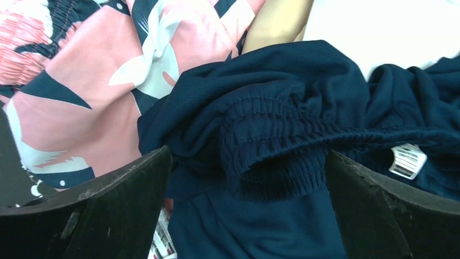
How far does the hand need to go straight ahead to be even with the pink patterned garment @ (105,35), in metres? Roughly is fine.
0.07 metres
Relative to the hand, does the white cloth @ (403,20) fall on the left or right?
Right
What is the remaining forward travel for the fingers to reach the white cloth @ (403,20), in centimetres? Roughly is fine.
13 centimetres
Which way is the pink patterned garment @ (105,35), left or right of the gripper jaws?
Left
